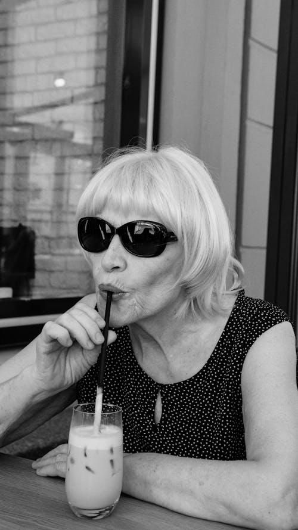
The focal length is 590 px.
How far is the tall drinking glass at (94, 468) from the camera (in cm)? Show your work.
Edges: (94, 403), (89, 518)
True size ≈ 17.6 cm
Apparent size = sqrt((94 - 89)^2 + (518 - 403)^2) = 115 px
Distance from the camera = focal length * true size / apparent size = 590 * 17.6 / 115 = 90.3 cm
